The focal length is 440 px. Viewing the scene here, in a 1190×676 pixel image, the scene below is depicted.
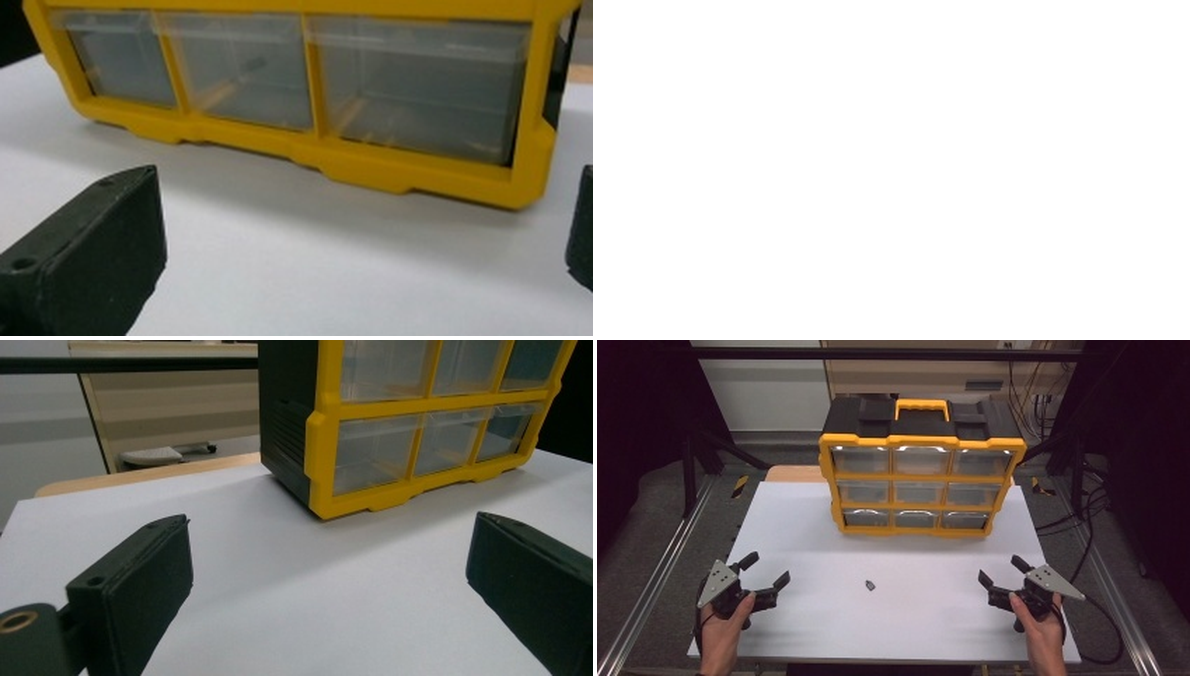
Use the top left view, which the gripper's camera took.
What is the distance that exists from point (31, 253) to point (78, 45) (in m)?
0.365

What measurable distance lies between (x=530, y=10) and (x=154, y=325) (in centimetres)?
22.0

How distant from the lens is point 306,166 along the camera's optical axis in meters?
0.308

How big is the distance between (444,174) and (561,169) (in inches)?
3.37

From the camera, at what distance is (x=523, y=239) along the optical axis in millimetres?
222

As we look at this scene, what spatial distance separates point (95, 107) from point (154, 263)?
13.40 inches

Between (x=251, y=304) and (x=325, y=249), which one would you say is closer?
(x=251, y=304)

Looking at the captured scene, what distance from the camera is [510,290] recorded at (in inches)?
7.76

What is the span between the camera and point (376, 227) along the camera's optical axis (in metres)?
0.246

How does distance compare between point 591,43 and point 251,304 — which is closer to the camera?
point 251,304

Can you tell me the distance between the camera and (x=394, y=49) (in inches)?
8.60

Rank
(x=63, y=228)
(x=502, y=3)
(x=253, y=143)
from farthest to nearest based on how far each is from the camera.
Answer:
(x=253, y=143) → (x=502, y=3) → (x=63, y=228)

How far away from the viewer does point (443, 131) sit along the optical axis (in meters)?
0.241

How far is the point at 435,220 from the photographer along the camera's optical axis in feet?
0.798

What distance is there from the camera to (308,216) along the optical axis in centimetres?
26.1

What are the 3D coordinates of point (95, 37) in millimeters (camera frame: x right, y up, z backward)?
(-161, 105, -362)

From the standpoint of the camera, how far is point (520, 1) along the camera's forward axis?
7.08 inches

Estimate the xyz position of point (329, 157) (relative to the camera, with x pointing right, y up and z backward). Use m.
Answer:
(0.021, 0.007, -0.279)

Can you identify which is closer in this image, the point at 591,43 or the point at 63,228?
the point at 63,228

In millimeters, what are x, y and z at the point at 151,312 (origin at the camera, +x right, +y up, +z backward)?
(-69, -69, -219)

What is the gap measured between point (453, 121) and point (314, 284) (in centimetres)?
11.3

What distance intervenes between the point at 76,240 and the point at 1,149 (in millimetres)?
403

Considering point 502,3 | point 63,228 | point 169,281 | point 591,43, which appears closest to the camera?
point 63,228
